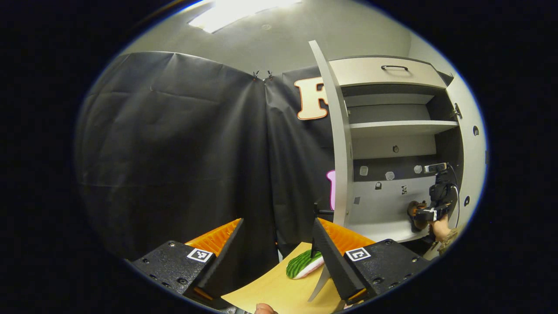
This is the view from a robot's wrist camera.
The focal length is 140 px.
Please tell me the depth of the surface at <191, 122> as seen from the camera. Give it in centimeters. 42.6 cm
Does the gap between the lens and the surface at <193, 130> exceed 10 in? Yes
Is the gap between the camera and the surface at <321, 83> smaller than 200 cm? Yes
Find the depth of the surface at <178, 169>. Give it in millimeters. 380 mm
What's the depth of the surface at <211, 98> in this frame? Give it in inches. 19.6 in
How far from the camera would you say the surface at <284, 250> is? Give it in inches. 31.1 in
